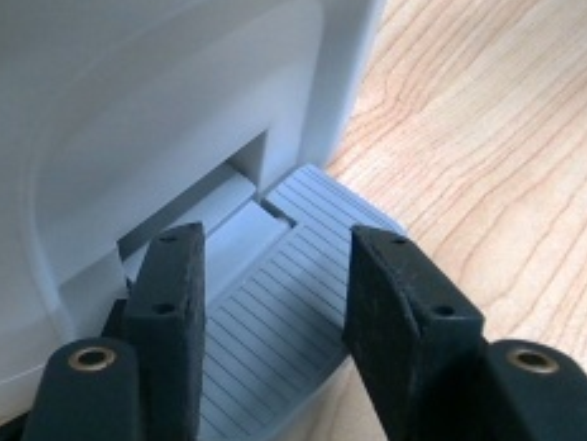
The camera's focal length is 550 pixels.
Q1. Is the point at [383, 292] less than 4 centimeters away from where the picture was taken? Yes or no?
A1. no

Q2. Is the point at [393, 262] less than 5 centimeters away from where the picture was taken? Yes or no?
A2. no

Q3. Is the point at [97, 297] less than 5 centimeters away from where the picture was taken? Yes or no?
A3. no

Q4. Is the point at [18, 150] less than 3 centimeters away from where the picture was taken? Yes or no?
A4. no

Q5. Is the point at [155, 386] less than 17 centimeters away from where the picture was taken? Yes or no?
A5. yes

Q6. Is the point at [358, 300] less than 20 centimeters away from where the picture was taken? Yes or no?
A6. yes

